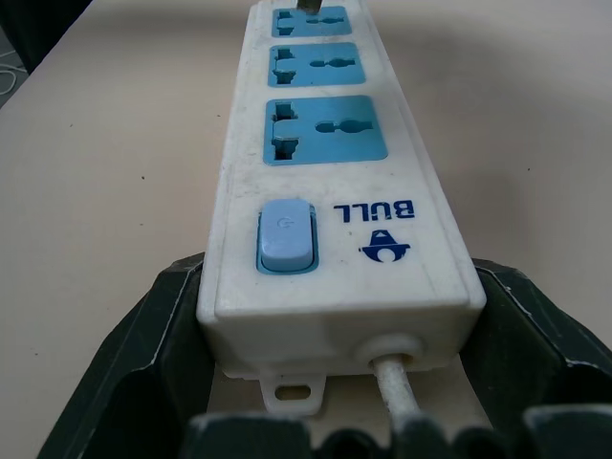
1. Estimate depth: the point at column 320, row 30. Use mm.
approximately 147 millimetres
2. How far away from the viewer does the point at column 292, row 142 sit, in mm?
approximately 101 millimetres
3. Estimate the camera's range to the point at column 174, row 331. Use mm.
approximately 62 millimetres
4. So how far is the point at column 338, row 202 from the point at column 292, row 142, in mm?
approximately 27 millimetres
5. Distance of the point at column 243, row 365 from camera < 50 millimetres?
no
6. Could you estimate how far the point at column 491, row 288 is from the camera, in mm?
approximately 72 millimetres
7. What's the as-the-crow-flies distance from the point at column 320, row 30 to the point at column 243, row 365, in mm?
approximately 129 millimetres
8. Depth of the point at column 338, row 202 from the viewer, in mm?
approximately 84 millimetres
